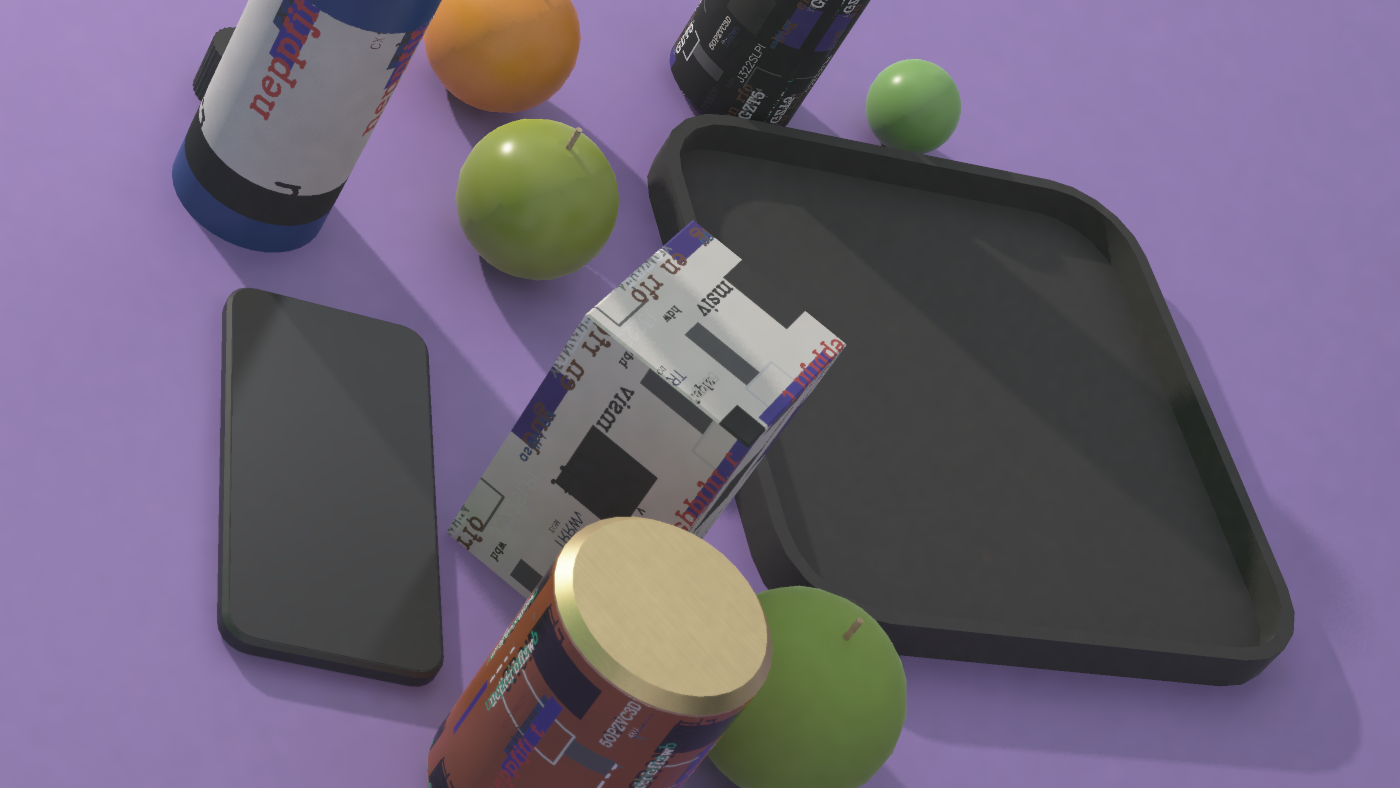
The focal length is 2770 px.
### Give the depth of the box seen at (649, 409) relative to the camera.
0.904m

### Would you say the tray seen at (984, 414) sits under 0.9m away from the camera? Reply YES or NO.
NO

### Give the depth of the phone seen at (327, 491) relative to the camera.
0.950m

### What's the camera's distance to the spot at (1206, 23)?
1.458m

### In the actual world, the tray seen at (984, 414) is how far from the box seen at (649, 409)?
0.283m

### More than 0.5m between the camera and the spot at (1091, 416)? Reply YES or NO.
YES

### Can you measure the ball seen at (913, 106) to the spot at (1206, 23)?
0.301m

### Between the spot at (263, 199) and the spot at (1122, 283), which is at greater depth?
the spot at (1122, 283)

